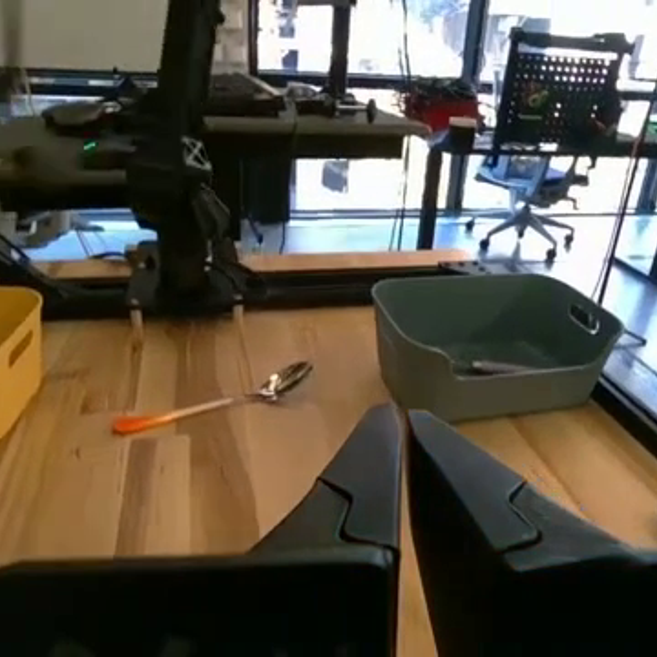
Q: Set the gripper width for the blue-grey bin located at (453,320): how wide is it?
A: My estimate is 21.1 centimeters.
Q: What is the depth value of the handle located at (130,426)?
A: Approximately 46.5 centimeters.
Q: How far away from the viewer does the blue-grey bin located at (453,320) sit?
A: That's 60.3 centimeters.
